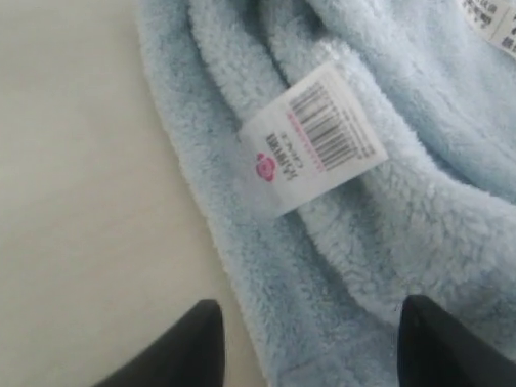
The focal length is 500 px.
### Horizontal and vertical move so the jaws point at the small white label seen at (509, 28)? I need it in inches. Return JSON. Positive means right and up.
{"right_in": 3, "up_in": 3}

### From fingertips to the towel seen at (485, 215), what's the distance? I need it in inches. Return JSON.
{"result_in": 2}

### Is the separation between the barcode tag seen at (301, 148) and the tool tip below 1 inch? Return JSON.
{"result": false}

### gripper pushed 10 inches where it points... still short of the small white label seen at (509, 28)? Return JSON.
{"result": false}

